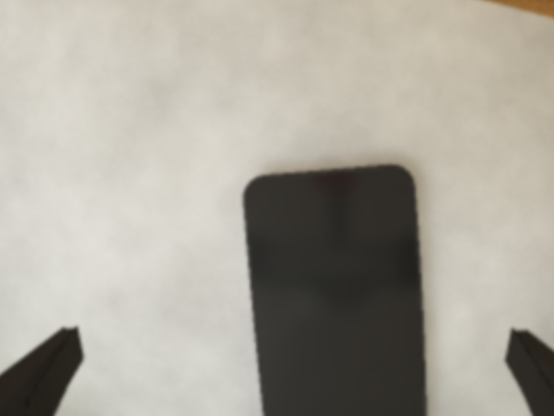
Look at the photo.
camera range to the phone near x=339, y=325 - 0.235 meters
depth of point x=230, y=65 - 0.240 meters
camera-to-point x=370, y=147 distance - 0.236 meters
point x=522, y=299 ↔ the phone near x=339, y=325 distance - 0.085 meters
